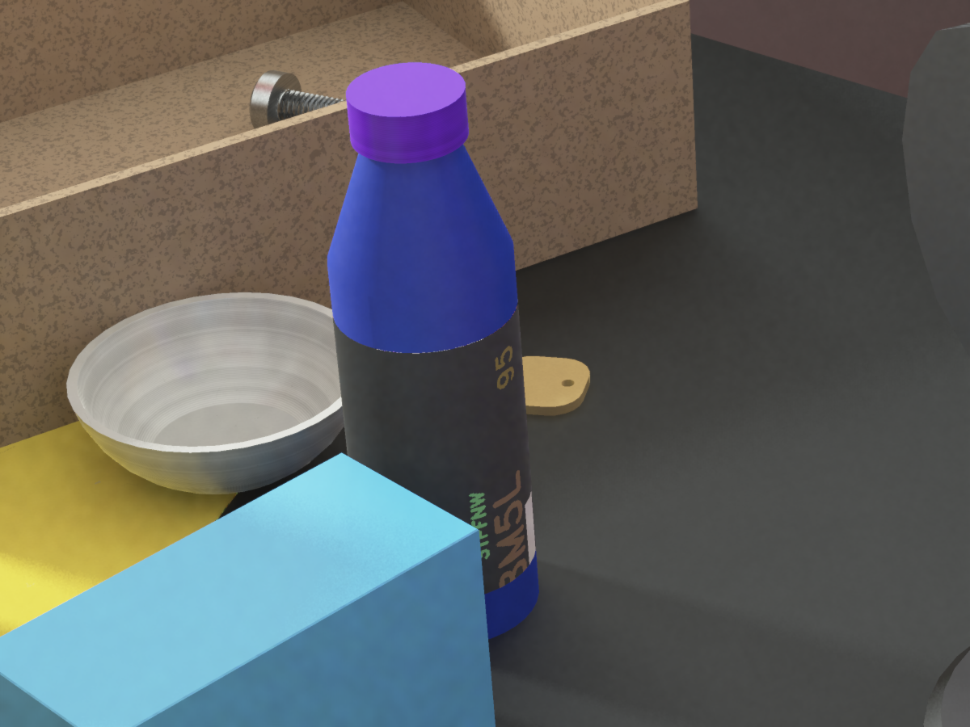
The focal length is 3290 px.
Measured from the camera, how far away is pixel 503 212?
103.9 centimetres

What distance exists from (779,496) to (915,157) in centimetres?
22.9

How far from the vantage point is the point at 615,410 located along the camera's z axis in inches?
38.48

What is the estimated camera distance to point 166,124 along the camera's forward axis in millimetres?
1150

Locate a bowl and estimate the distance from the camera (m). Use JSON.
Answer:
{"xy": [212, 391], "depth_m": 0.989}

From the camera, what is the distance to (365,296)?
830mm

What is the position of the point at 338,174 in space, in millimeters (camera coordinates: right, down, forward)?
(-45, -58, 1001)

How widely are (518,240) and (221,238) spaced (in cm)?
10.7

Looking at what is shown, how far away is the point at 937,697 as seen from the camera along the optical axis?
79.5cm

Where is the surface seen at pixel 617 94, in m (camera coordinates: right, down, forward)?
(0.042, -0.085, 1.042)

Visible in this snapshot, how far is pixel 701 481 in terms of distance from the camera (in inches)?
37.10

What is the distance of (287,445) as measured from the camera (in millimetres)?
924

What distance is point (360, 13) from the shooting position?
1.217m

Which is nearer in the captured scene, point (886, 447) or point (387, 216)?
point (387, 216)

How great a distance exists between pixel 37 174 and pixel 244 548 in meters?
0.351

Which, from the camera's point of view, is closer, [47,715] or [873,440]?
[47,715]

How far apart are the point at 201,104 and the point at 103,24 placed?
0.045 meters

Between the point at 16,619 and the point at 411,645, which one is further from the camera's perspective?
the point at 16,619
